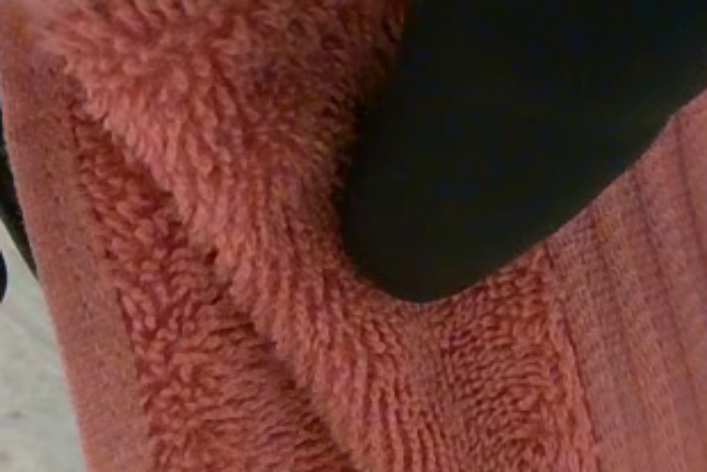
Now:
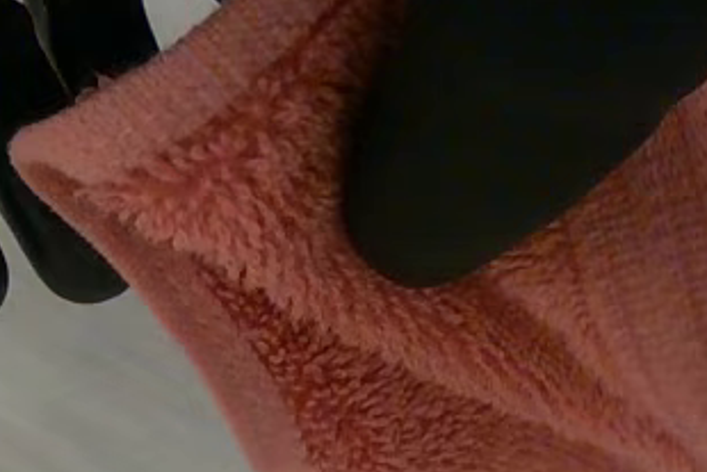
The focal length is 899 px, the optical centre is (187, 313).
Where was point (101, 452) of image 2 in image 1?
out of view
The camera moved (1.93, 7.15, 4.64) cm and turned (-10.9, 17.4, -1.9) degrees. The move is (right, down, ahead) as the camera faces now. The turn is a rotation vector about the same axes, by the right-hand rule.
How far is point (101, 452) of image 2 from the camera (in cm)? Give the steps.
In image 1: out of view, so can't triangulate
Depth: about 57.1 cm
